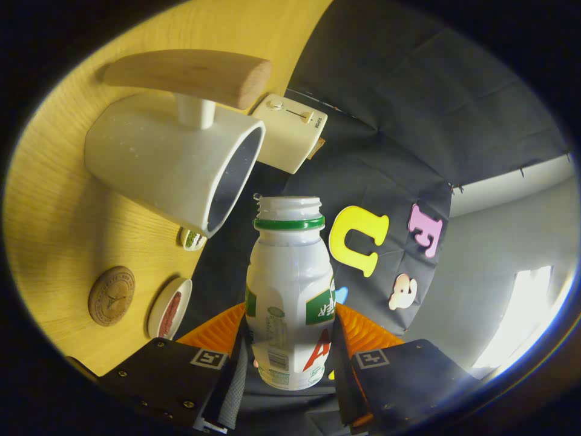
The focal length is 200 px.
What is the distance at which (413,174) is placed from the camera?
1213 millimetres

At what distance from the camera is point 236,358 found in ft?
0.23

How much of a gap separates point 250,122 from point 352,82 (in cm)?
116.4

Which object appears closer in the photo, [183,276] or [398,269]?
[183,276]

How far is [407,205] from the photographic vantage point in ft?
3.70

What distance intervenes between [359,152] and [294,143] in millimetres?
802

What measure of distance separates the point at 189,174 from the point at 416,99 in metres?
1.30

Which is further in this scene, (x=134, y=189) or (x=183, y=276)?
(x=183, y=276)

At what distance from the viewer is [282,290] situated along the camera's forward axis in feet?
0.30

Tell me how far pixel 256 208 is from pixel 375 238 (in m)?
0.64

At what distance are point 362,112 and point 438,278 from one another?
2099 millimetres

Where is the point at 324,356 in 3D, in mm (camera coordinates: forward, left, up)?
(106, -24, -112)

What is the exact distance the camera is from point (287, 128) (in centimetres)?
41.7

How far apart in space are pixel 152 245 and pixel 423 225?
4.674 feet

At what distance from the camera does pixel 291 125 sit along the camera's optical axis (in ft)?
1.38

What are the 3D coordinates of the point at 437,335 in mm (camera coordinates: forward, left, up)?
(1212, -1487, -1344)

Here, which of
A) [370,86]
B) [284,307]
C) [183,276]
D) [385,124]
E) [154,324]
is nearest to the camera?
[284,307]

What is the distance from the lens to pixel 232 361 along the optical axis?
0.07 meters

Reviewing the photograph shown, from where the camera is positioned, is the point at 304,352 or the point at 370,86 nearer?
the point at 304,352

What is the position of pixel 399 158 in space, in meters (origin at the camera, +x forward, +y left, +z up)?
(1.197, -0.762, 0.487)

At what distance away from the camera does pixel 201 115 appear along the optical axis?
0.232 feet

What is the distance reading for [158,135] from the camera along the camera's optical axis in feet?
0.24

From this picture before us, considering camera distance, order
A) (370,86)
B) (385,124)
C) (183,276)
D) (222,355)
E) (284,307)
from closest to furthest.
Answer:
1. (222,355)
2. (284,307)
3. (183,276)
4. (370,86)
5. (385,124)
